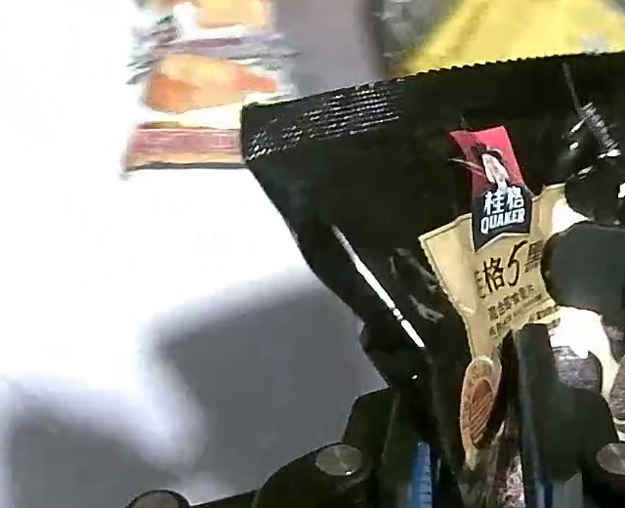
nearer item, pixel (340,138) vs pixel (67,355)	Pixel (340,138).
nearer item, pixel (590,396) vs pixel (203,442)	Pixel (590,396).
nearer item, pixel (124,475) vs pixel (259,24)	Pixel (124,475).
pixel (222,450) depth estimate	281mm.
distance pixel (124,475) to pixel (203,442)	43mm.
